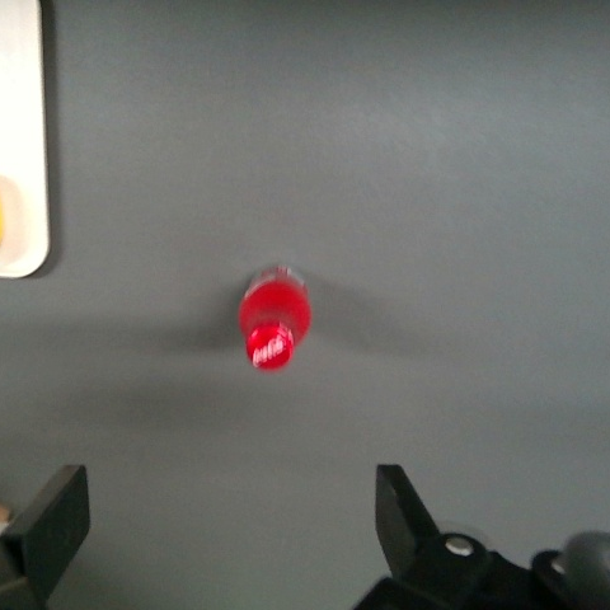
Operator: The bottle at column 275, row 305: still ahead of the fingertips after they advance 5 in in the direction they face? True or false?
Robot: True
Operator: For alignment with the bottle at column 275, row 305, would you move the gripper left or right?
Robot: Right
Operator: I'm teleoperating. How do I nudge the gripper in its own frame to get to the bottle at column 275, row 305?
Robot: 0.8 in to the right, 1.2 in up and 6.8 in forward
